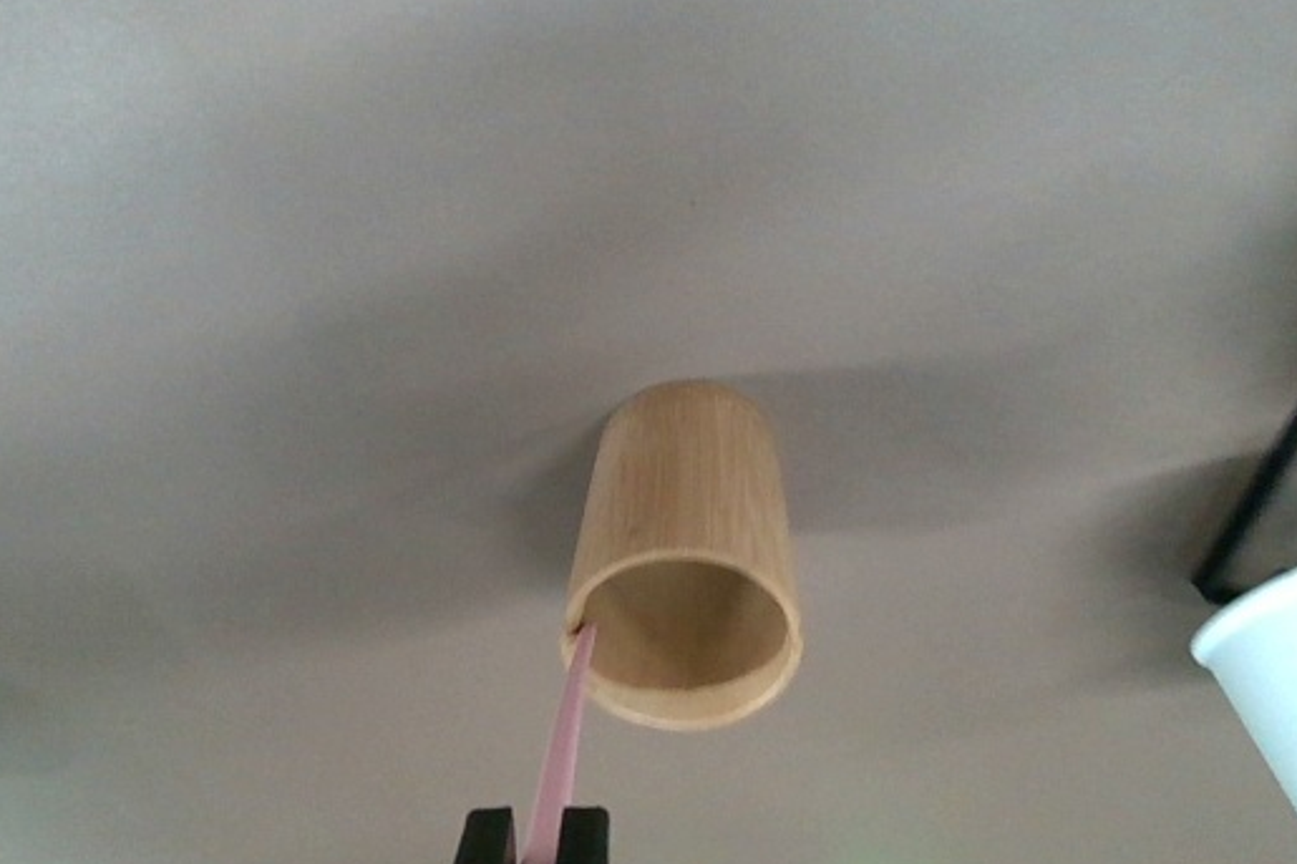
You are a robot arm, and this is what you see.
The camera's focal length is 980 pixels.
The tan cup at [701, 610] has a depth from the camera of 15.5 in.
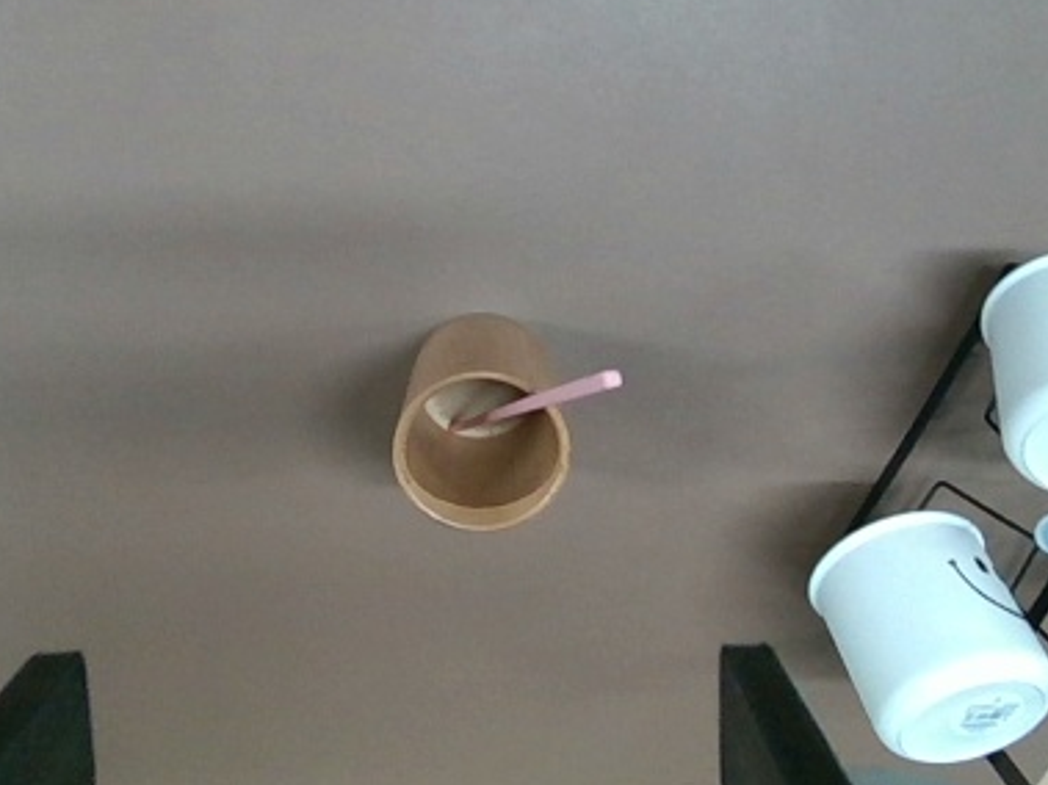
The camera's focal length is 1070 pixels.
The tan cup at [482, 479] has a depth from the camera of 21.8 in.
